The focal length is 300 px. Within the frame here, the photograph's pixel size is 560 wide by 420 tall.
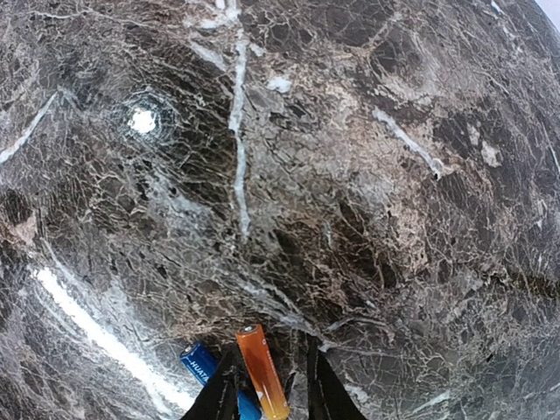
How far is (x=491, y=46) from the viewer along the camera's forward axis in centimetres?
12.3

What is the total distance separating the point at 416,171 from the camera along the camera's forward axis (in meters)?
0.12

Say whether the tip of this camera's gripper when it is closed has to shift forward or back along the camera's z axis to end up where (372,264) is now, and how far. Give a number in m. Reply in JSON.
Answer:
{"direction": "forward", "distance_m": 0.021}

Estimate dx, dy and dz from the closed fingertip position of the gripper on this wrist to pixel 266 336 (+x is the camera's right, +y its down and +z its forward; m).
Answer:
(-0.002, -0.003, 0.017)

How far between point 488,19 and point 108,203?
227 millimetres

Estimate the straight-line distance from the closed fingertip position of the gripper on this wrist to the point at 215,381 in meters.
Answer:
0.03

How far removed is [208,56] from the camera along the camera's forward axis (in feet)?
0.36

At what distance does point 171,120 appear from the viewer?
108mm

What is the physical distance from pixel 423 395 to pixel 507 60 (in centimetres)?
19.3

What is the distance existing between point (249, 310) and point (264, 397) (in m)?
0.04

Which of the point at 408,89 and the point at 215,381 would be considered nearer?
the point at 215,381

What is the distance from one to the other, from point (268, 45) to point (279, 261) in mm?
88

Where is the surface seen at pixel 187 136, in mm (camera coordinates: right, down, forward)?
(-32, -28, 108)

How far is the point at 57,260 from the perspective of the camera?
0.10 m

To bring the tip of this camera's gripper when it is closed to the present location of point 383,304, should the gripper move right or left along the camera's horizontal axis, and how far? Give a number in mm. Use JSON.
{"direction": "right", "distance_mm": 46}

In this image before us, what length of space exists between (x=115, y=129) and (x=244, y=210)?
61 mm

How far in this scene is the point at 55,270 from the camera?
4.05 inches

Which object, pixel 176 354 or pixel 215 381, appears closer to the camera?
pixel 215 381

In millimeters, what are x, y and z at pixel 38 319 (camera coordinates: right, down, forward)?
(-106, 49, 101)

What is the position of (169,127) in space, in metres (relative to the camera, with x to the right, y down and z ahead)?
(-0.039, -0.032, 0.108)

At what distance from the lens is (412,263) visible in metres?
0.12

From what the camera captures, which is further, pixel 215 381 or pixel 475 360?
pixel 475 360

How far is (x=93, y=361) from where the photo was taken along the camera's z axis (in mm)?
104

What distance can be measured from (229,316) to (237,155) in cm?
6.1

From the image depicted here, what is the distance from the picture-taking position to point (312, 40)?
0.371ft
